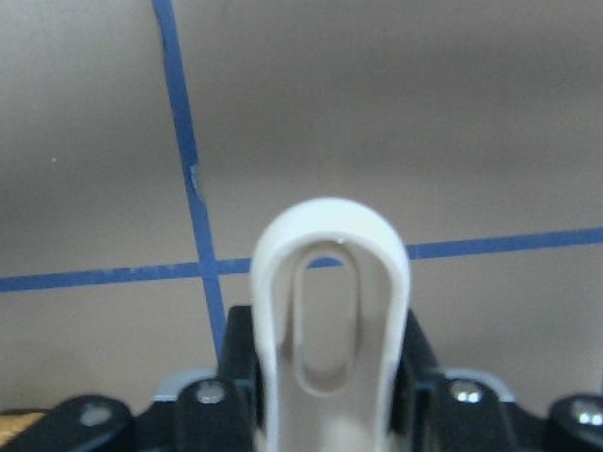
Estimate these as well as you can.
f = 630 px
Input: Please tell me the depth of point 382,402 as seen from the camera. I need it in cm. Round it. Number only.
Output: 14
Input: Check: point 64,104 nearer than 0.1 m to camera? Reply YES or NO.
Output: NO.
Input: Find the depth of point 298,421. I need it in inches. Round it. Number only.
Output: 6
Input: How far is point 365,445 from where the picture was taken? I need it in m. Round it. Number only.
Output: 0.16
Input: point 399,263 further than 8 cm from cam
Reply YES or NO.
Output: YES.
